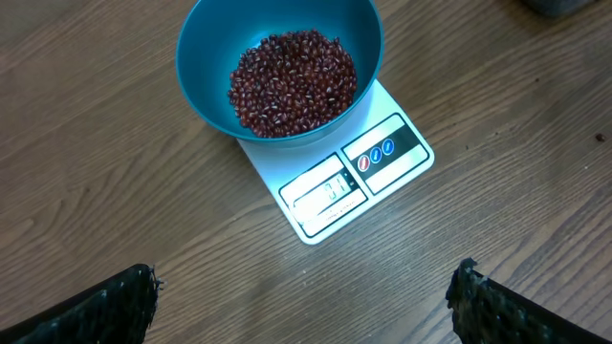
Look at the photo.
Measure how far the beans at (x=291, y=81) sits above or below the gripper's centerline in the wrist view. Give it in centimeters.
2.1cm up
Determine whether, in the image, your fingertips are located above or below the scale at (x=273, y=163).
below
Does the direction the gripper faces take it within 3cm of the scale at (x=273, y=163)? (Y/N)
N
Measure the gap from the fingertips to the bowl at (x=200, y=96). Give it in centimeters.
~21.7cm
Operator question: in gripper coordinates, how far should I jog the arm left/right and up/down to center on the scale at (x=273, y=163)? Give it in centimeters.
3.3cm left, 5.4cm down
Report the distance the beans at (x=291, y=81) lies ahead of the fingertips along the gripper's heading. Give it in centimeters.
~22.6cm
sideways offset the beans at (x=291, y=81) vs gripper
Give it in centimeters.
1.5cm left
